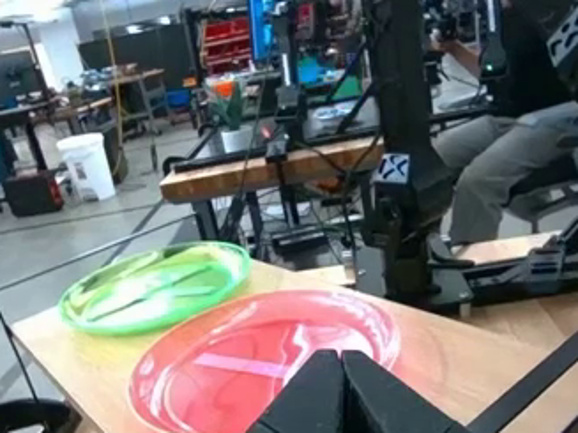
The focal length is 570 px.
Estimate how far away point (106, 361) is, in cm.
38.3
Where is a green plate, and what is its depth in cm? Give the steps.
Location: (144, 292)
Opposite edges: (62, 314), (248, 265)
Apparent span = √((248 − 62)² + (314 − 265)²) = 192 px
Physical span ≈ 15.1 cm
Distance = focal length × physical span / apparent span = 570 × 15.1 / 192 = 44.8 cm
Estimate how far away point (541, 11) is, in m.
0.434
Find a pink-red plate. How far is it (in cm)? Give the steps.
Location: (214, 370)
Opposite edges: (138, 412), (373, 305)
Apparent span = √((373 − 138)² + (412 − 305)²) = 258 px
Physical span ≈ 16.0 cm
Distance = focal length × physical span / apparent span = 570 × 16.0 / 258 = 35.3 cm
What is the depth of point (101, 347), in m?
0.404
